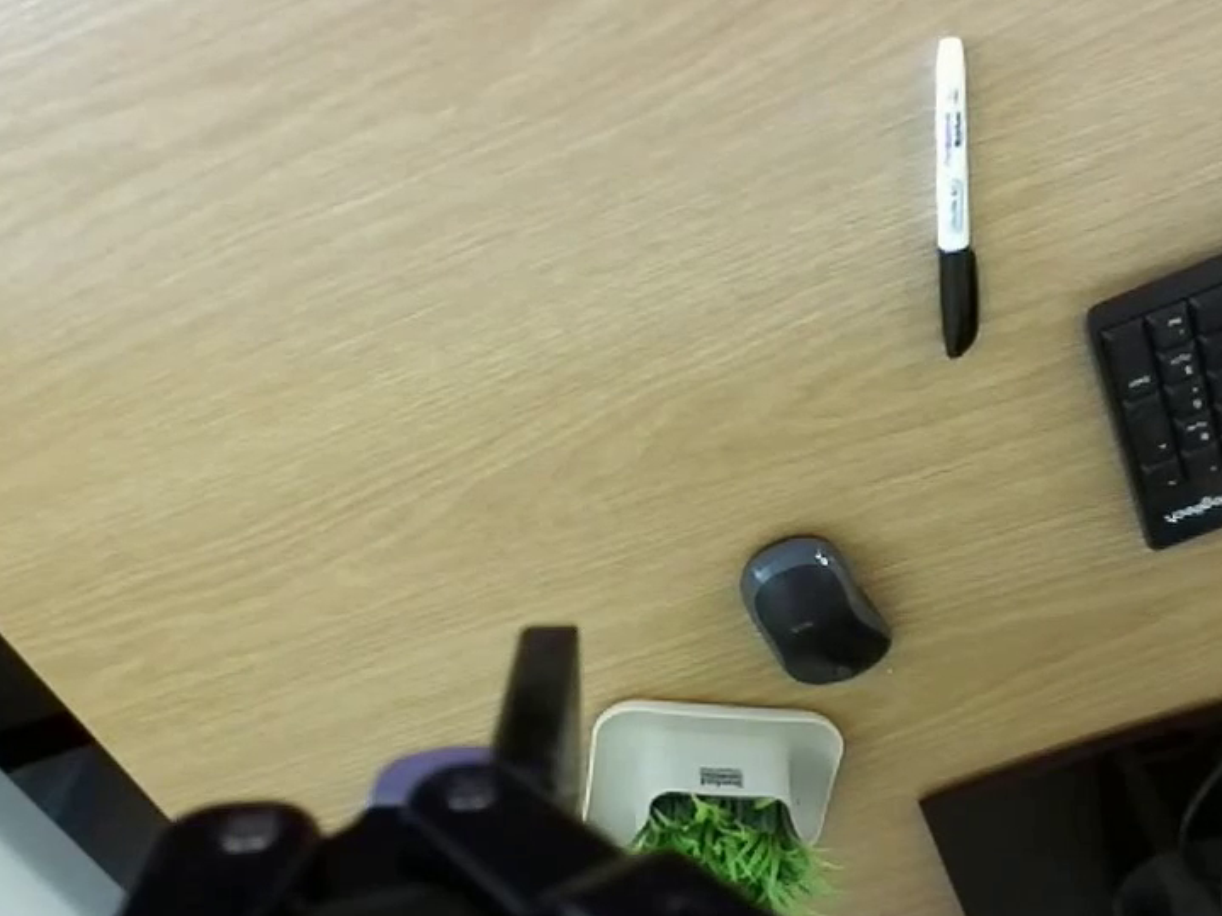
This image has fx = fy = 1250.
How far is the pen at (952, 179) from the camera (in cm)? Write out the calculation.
Actual size ~ 13.8 cm
Opposite edges: (947, 38), (960, 354)
Size in pixels = sqrt((960 - 947)**2 + (354 - 38)**2) = 316 px
Distance from the camera = focal length * actual size / size in pixels = 1250 * 13.8 / 316 = 54.6 cm
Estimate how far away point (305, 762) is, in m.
0.727
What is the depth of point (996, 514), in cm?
63.9
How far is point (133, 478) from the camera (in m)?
0.611
